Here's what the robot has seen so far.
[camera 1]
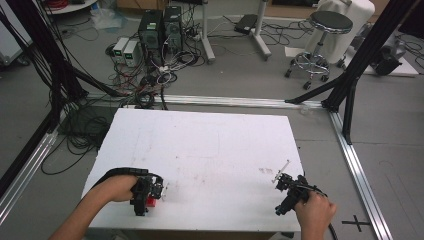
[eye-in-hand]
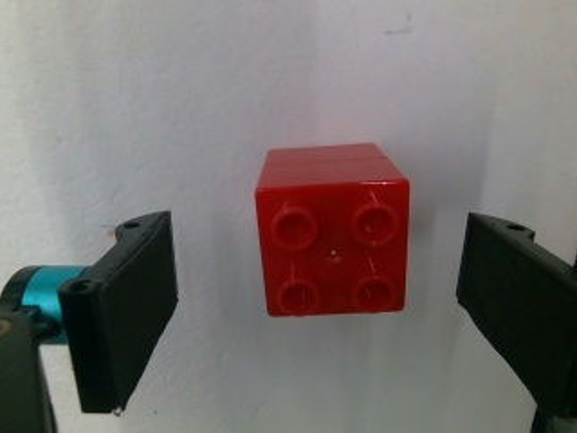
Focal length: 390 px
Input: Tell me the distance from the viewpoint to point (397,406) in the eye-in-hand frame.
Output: 151 millimetres
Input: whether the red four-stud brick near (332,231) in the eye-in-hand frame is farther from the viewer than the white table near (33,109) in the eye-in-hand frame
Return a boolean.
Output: false
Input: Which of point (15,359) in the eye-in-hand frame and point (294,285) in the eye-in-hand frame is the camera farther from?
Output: point (294,285) in the eye-in-hand frame
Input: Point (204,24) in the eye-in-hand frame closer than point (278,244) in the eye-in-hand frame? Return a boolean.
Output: false
